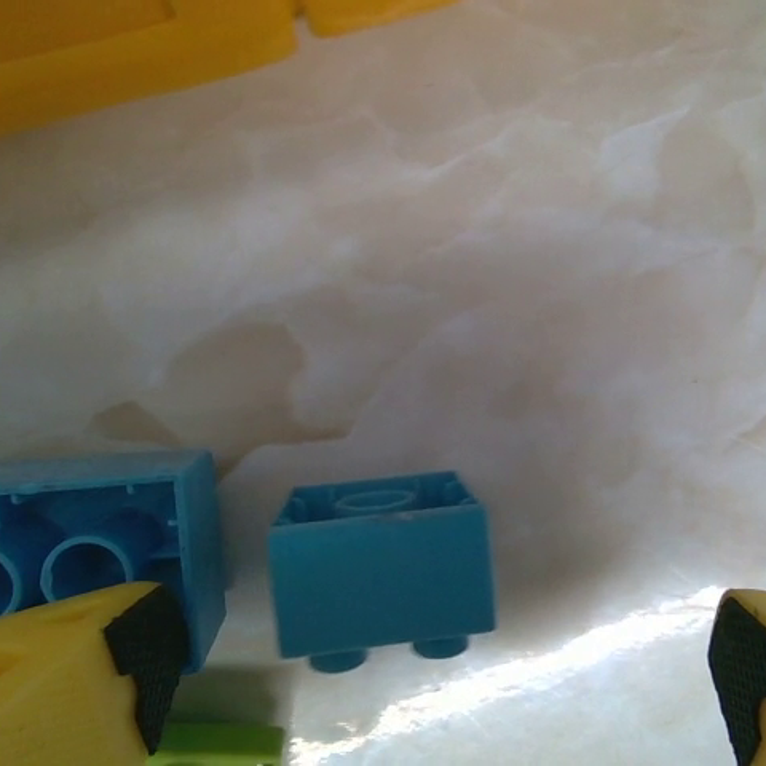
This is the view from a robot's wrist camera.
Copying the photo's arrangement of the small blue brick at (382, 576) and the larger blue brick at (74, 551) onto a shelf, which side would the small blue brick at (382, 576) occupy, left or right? Right.
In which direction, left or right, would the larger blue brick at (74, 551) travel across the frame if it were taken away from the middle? Left.
